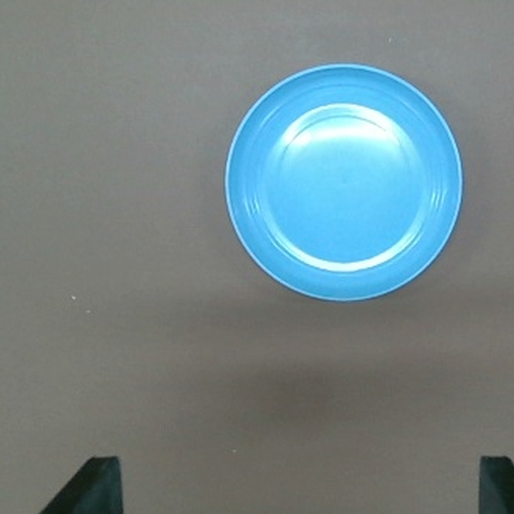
[request] The blue plate seen at <344, 160> lands on which side, right or left, if the image is flipped top-to-bottom?
[reply] Right.
[request] If the image is split into two equal columns numbered 0 and 1 from the left, which holds the blue plate seen at <344, 160>, column 1 or column 0?
[reply] Column 1.
